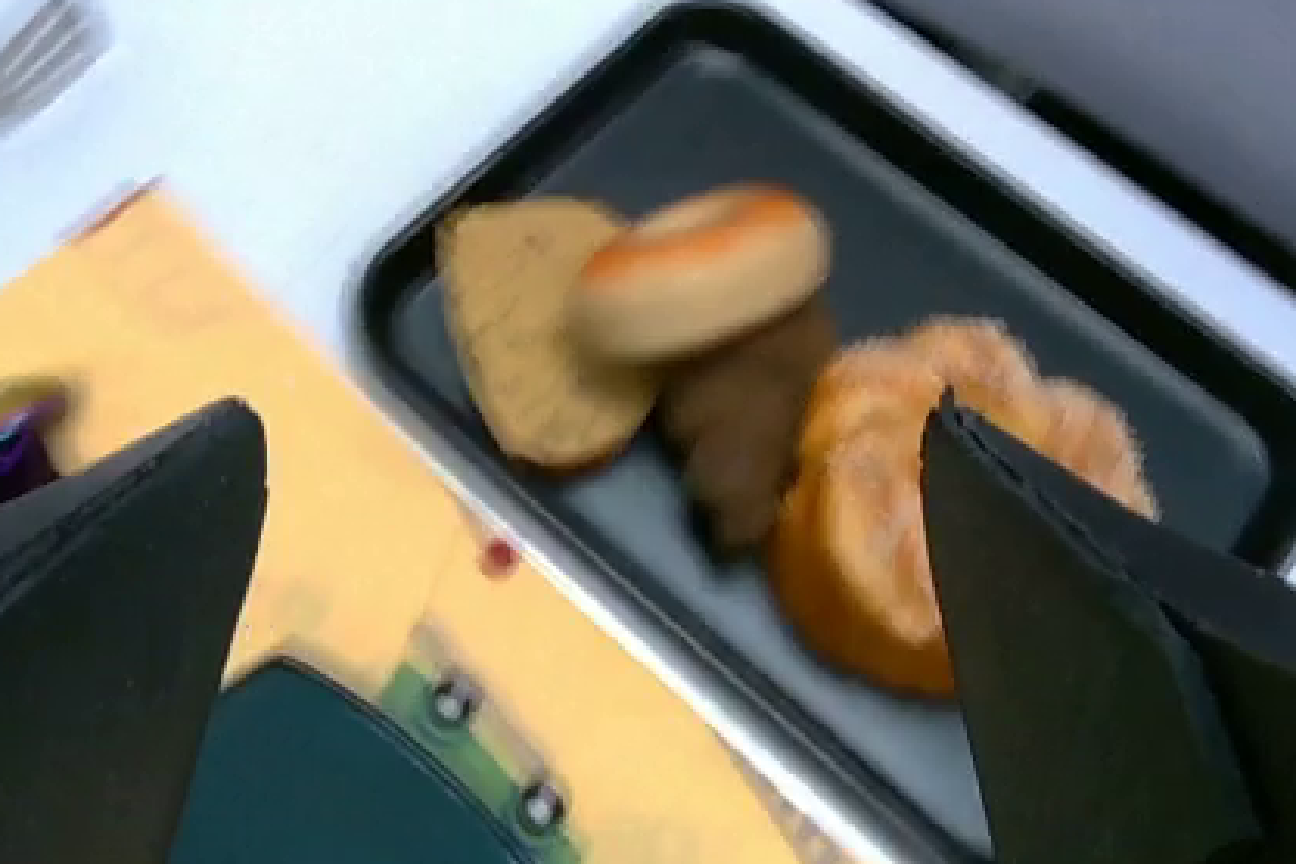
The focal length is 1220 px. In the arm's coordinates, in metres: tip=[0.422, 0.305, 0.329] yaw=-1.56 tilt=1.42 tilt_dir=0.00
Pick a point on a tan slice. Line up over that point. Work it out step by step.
Tan slice: at (520, 337)
Where the gripper would land: (573, 800)
Gap right in the picture: about -0.026 m
Gap up in the picture: about 0.164 m
Picture right, in the arm's axes = (cos(yaw), sin(yaw)) = (cos(-1.56), sin(-1.56)) = (0.011, -1.000)
Picture up, in the arm's axes = (-sin(yaw), cos(yaw)) = (1.000, 0.011)
Move = gap right * picture right + gap up * picture up = -0.026 * (0.011, -1.000) + 0.164 * (1.000, 0.011) = (0.164, 0.028) m
Target = tip + move = (0.422, 0.305) + (0.164, 0.028) = (0.586, 0.333) m
Distance to move = sqrt(0.164^2 + 0.028^2) = 0.166 m
Lined up before the move (within 0.02 m)? 0.166 >= 0.02, so no
